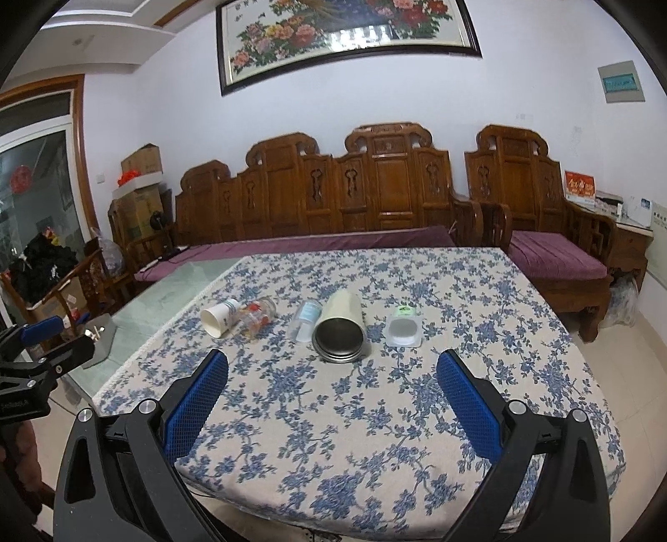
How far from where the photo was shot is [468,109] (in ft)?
3.655

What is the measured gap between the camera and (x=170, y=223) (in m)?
1.888

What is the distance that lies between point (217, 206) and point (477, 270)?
5.822ft

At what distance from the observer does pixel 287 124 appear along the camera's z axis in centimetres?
144.3

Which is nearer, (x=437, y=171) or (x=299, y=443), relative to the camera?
(x=299, y=443)

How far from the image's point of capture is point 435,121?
121.6 cm

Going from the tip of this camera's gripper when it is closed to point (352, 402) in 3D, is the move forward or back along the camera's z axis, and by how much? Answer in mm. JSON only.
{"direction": "forward", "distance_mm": 217}

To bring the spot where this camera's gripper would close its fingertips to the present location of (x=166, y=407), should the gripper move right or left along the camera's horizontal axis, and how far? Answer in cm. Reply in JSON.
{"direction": "left", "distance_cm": 5.9}

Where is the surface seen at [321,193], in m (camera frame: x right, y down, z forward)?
(-0.065, -0.539, 1.521)

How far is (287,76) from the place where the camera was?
4.223 ft

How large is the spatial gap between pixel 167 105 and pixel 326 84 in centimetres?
148.0

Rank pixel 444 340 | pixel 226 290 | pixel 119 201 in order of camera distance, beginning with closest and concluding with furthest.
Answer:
pixel 444 340, pixel 226 290, pixel 119 201

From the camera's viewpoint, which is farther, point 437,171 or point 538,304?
point 437,171

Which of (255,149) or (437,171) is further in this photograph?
(255,149)

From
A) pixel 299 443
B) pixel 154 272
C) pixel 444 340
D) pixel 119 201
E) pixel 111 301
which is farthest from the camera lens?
pixel 119 201

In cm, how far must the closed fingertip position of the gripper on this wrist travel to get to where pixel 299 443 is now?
24.6

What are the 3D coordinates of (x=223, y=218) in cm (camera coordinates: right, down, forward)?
(-81.0, -46.9, 175.9)

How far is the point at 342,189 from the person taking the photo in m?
1.479

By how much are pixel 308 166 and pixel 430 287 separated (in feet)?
4.019

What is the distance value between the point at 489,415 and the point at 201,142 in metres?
2.225

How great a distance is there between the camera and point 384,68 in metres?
1.136

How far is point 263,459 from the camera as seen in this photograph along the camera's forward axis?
0.269m

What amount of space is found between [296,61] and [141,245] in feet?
5.742

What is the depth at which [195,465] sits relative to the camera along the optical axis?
0.252m

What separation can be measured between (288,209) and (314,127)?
570 millimetres

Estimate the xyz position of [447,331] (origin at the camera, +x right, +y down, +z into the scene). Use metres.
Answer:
(0.222, 0.096, 0.453)

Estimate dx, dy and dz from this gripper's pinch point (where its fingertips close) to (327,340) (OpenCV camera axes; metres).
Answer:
(-0.009, 0.067, 0.313)
